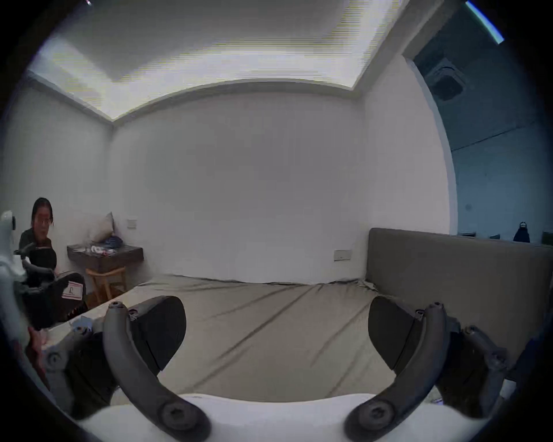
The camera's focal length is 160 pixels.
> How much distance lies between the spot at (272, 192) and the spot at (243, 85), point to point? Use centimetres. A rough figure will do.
114 cm
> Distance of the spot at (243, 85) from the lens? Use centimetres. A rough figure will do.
122 cm
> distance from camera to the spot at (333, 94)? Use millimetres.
1303 mm
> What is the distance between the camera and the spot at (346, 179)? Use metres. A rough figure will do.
1.36 m
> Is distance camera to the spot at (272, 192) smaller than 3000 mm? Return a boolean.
true
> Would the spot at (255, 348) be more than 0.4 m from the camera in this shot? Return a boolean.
true
